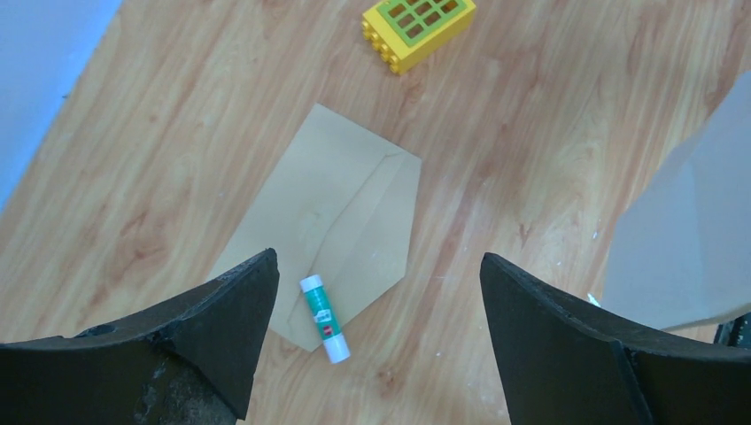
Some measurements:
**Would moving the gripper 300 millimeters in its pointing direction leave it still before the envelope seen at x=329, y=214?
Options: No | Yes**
No

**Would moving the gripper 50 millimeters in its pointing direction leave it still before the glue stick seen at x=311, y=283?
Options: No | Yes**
Yes

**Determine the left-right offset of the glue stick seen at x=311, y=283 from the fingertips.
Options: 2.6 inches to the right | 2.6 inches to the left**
2.6 inches to the left

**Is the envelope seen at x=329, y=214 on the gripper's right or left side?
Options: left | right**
left

